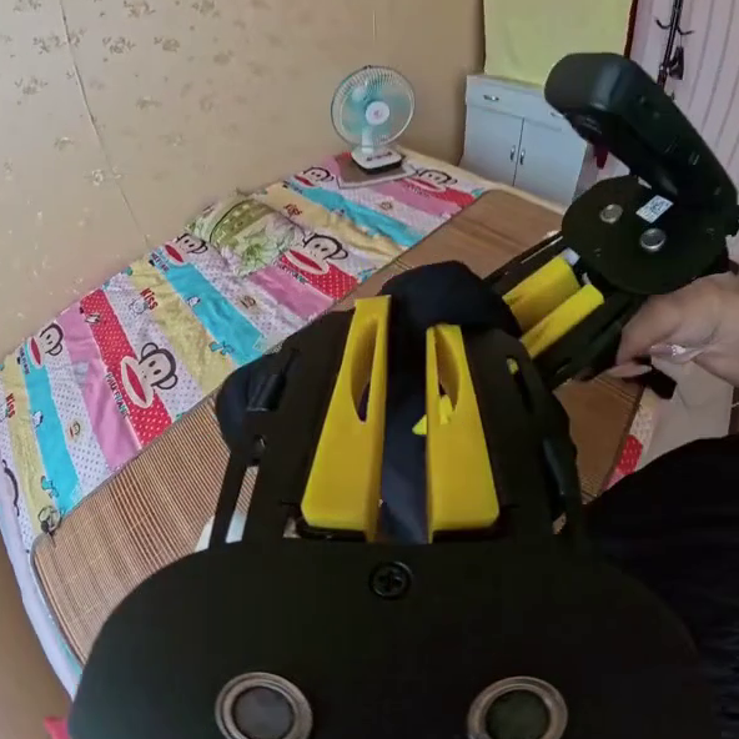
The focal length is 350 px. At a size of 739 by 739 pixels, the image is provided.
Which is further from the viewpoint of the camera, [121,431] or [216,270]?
[216,270]

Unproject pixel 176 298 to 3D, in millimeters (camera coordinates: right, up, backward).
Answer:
(-675, 220, -1113)

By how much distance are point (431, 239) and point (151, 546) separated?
4.087ft

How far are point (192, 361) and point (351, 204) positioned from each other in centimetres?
89.2

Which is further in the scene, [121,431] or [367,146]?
[367,146]

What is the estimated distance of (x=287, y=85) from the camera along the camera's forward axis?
3.997ft

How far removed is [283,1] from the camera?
3.018 ft

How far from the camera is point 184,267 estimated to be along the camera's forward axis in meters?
1.20

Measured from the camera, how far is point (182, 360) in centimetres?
96.7

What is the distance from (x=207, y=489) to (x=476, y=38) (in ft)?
9.63

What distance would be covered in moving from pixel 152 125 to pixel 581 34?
7.912 feet

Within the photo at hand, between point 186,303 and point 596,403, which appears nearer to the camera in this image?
point 596,403

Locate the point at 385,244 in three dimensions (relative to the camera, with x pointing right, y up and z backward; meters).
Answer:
(0.051, 0.442, -1.192)

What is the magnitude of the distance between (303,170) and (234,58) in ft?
2.18

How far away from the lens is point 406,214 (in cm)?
128.7

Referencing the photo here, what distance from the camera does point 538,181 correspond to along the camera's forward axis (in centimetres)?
202.9

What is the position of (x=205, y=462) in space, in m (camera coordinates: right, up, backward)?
(-0.391, -0.230, -0.792)

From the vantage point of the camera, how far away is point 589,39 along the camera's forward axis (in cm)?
120.6

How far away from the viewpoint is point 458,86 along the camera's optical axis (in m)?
1.88

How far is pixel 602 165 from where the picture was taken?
1.82 m

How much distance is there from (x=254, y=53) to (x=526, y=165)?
6.212 ft
